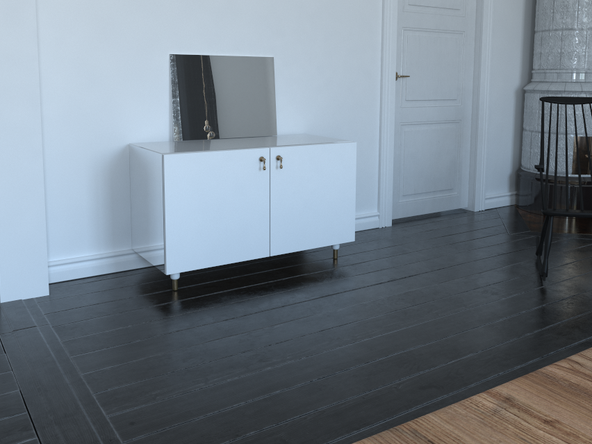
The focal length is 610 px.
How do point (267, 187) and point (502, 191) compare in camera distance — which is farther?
point (502, 191)

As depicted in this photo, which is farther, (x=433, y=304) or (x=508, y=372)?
(x=433, y=304)

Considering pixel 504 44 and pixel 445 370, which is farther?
pixel 504 44

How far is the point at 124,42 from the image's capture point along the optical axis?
10.9 ft

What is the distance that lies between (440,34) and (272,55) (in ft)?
5.16

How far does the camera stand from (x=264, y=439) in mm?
1997

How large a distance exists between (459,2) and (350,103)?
137 cm

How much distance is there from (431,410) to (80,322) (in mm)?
1633

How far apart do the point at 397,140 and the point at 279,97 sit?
113cm

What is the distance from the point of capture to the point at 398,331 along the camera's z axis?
9.10ft

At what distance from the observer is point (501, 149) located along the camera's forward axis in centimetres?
521

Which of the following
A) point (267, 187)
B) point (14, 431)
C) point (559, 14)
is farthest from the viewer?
point (559, 14)

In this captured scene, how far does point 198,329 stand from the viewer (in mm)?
2809

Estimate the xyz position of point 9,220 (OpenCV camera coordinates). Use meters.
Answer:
(-1.39, -0.01, 3.04)

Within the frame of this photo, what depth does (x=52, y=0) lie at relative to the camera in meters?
3.09

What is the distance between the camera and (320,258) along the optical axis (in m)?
3.84

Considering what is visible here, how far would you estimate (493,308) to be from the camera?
305 cm

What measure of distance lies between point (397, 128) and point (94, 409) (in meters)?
3.13

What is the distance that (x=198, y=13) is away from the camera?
3.52 meters

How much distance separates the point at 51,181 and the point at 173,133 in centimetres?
70

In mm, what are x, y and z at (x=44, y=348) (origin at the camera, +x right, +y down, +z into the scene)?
(-1030, 512, 2610)

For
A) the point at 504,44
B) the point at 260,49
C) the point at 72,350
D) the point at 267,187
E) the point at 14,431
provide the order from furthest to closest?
1. the point at 504,44
2. the point at 260,49
3. the point at 267,187
4. the point at 72,350
5. the point at 14,431

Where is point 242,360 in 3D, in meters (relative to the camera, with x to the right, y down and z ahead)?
(-0.21, 0.54, 2.51)
